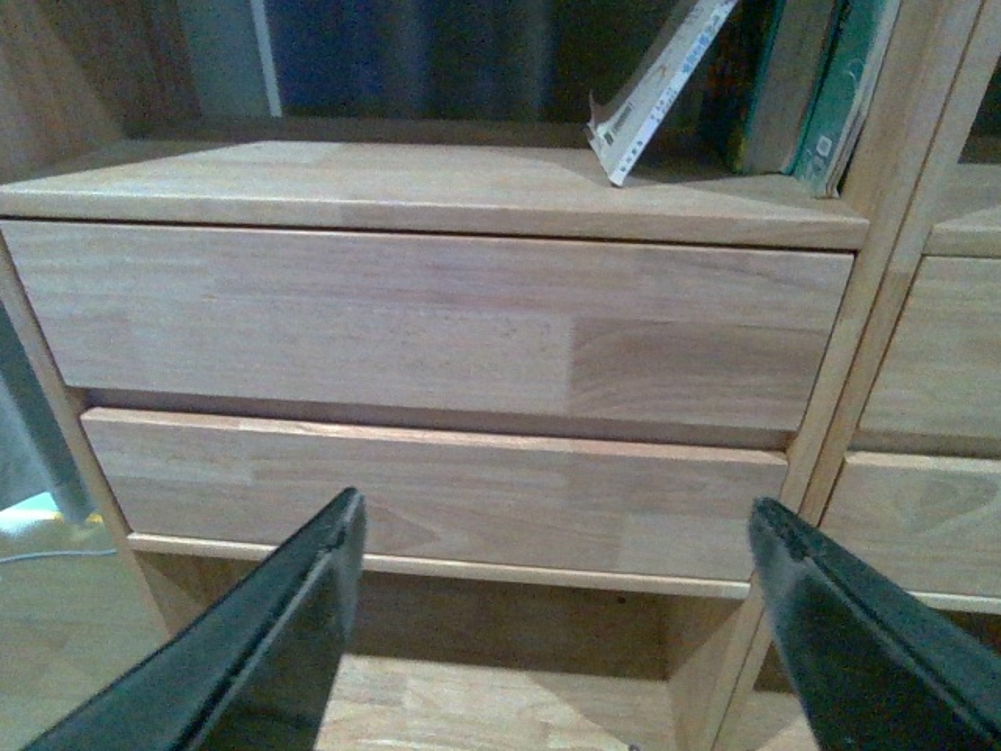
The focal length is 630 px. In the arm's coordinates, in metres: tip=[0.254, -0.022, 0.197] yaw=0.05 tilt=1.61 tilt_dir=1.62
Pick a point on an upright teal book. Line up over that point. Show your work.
Upright teal book: pixel (845, 86)
Where the gripper would land: (538, 691)
Gap right in the image ≈ 0.203 m
Gap up in the image ≈ 0.341 m
Image right, in the arm's axes = (cos(yaw), sin(yaw)) = (cos(0.05), sin(0.05)) = (0.999, 0.050)
Image up, in the arm's axes = (-sin(yaw), cos(yaw)) = (-0.050, 0.999)
Move = gap right × image right + gap up × image up = 0.203 × (0.999, 0.050) + 0.341 × (-0.050, 0.999) = (0.186, 0.351) m
New position = tip + move = (0.254, -0.022) + (0.186, 0.351) = (0.440, 0.329) m
Distance to move = √(0.186² + 0.351²) = 0.397 m
Lined up already (within 0.02 m)? 0.397 ≥ 0.02, so no
